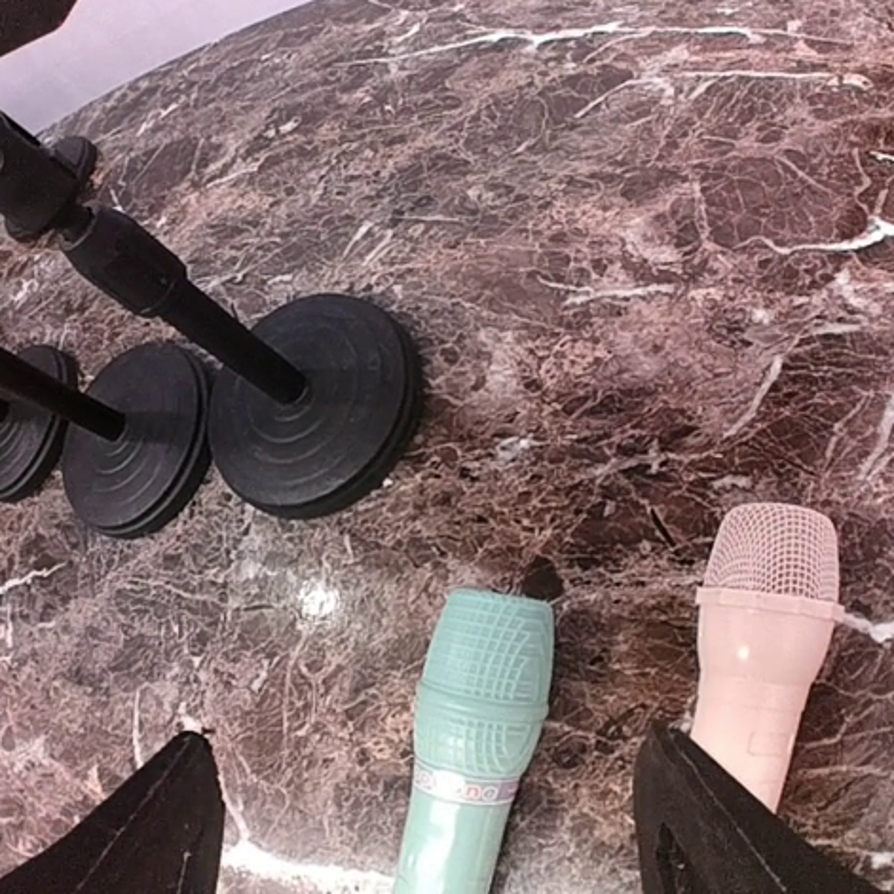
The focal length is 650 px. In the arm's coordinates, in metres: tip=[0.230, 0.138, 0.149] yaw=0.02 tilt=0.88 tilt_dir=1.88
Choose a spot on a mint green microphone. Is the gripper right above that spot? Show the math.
Mint green microphone: pixel (484, 689)
Spot straight below the gripper: (545, 726)
Offset right in the picture ≈ -0.017 m
Offset up in the picture ≈ 0.013 m
Picture right, in the arm's axes = (cos(yaw), sin(yaw)) = (cos(0.02), sin(0.02)) = (1.000, 0.020)
Picture up, in the arm's axes = (-sin(yaw), cos(yaw)) = (-0.020, 1.000)
Move = offset right × picture right + offset up × picture up = -0.017 × (1.000, 0.020) + 0.013 × (-0.020, 1.000) = (-0.017, 0.013) m
Goal = tip + move = (0.230, 0.138) + (-0.017, 0.013) = (0.213, 0.151) m
Distance to move = √((-0.017)² + 0.013²) = 0.021 m
Lined up (within 0.02 m)? 0.021 ≥ 0.02, so no
